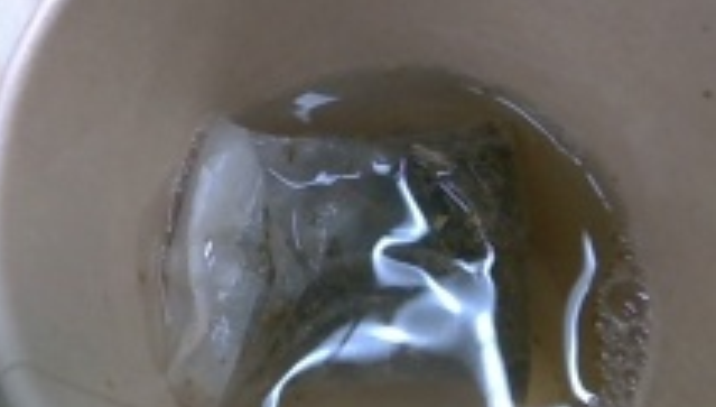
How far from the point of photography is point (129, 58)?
0.334 ft

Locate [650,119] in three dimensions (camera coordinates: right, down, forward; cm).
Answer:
(4.3, -1.3, 11.1)

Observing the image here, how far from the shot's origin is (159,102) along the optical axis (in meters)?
0.114

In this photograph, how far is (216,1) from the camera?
0.374 feet

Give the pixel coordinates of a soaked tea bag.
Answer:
[341, 264]

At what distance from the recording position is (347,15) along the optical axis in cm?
13.1

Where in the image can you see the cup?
(105,62)

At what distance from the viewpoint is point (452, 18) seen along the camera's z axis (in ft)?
0.427

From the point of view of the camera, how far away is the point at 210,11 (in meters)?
0.115

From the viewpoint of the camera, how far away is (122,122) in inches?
4.08

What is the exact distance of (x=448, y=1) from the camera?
127 mm

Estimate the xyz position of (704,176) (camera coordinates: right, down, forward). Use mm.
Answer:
(45, -4, 99)
